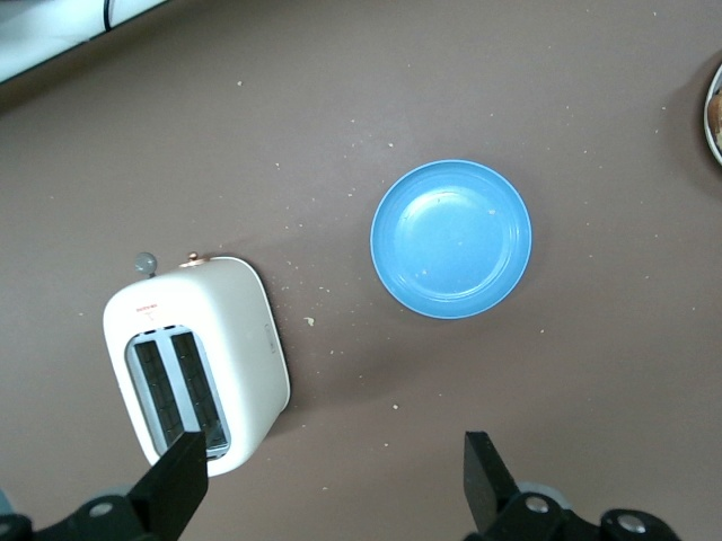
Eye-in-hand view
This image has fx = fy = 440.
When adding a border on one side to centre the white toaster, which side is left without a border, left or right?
right
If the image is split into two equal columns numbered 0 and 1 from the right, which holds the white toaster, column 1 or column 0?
column 1
